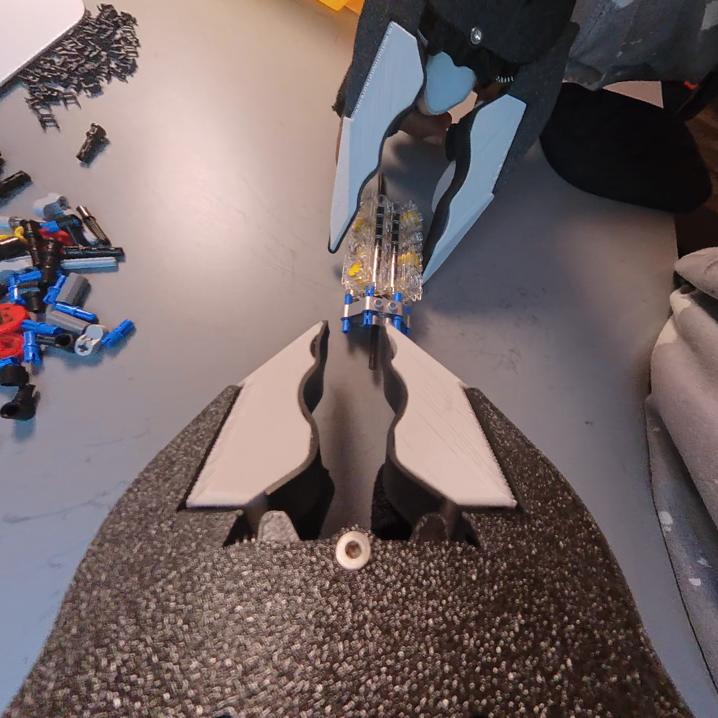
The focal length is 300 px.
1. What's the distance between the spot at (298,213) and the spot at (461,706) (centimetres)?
22.1 centimetres.
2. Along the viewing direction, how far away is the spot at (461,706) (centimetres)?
3.7 centimetres.
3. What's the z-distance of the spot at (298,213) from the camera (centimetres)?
20.0 centimetres.
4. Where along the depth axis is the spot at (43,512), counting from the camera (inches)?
5.0 inches.
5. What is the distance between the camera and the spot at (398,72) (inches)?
5.6 inches.
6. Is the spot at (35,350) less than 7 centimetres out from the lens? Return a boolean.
False
